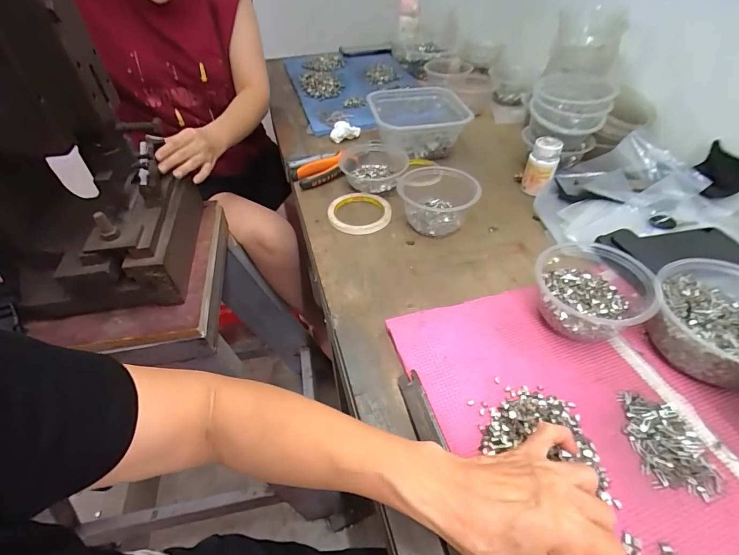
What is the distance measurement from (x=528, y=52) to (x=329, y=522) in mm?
1299

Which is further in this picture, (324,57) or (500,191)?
(324,57)

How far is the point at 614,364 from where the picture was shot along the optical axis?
38.9 cm

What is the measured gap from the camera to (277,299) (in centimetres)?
90.1

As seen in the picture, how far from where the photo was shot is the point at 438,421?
35.3 cm

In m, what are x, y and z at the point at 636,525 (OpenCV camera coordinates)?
(0.205, 0.190, 0.290)

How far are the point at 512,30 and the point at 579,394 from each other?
0.946 m

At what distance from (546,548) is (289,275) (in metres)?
0.678

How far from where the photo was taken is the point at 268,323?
2.993ft

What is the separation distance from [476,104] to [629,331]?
2.085ft

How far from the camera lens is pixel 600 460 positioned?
1.054 ft

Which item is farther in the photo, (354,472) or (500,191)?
(500,191)

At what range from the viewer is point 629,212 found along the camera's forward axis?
55.7 cm

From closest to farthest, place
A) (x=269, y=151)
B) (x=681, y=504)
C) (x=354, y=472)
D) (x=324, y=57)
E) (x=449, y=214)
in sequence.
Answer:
(x=354, y=472) < (x=681, y=504) < (x=449, y=214) < (x=269, y=151) < (x=324, y=57)

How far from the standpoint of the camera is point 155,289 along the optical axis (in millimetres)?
484

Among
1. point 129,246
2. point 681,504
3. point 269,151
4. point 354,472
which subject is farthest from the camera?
point 269,151

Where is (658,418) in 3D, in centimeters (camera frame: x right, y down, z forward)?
(25.8, 12.6, 33.8)

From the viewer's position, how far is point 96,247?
45.4 centimetres

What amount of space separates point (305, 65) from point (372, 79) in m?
0.213

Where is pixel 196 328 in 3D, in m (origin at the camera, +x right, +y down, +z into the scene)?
(-0.223, 0.065, 0.487)

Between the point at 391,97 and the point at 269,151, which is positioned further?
the point at 269,151

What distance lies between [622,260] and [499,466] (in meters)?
0.270

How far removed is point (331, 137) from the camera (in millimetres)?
750
